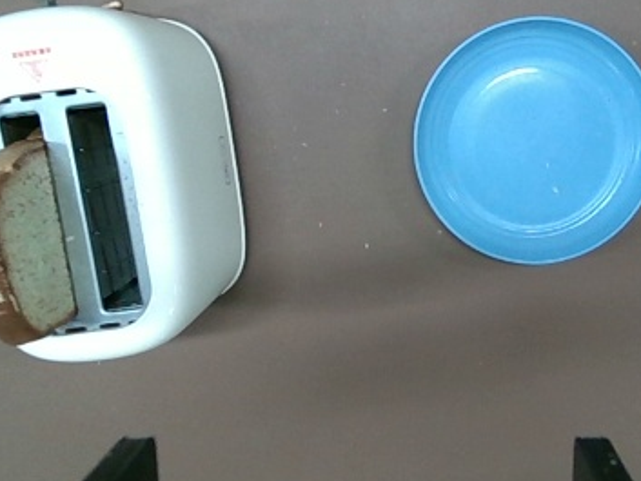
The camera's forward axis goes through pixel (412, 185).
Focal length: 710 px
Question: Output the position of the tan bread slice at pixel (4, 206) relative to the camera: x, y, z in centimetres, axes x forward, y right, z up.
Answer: (37.1, -21.7, -1.1)

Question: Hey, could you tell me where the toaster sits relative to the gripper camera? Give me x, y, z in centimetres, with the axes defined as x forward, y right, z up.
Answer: (42.2, -17.4, 5.9)

